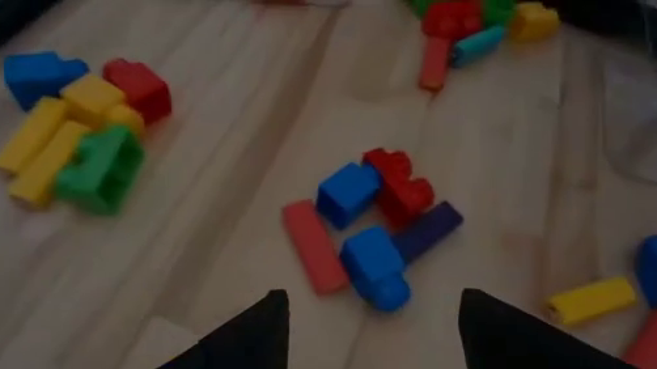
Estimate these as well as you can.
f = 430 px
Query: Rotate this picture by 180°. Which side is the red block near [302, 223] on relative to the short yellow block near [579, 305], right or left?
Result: right
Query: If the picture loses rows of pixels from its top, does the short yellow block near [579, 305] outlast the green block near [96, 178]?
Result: yes
